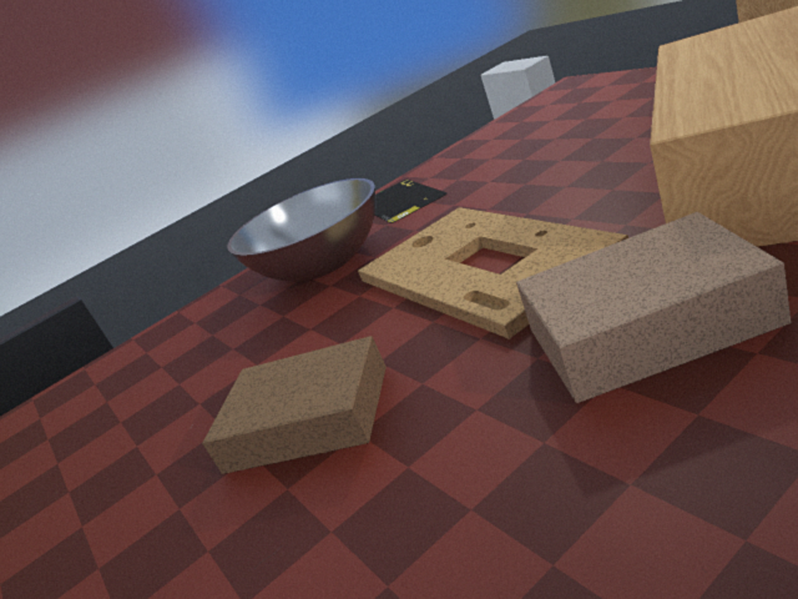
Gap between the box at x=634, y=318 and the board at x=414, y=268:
6 millimeters
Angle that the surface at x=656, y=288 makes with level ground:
0°
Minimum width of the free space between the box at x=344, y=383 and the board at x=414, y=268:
49 millimeters
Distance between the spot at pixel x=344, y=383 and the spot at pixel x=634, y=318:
130 millimeters
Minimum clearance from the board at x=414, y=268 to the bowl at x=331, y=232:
22 millimeters
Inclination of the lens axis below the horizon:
26°
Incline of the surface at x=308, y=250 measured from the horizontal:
69°
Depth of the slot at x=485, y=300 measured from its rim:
6 millimeters
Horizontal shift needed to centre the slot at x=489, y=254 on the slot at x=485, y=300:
54 millimeters
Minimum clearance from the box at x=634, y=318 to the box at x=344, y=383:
77 millimeters
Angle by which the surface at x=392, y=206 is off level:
0°
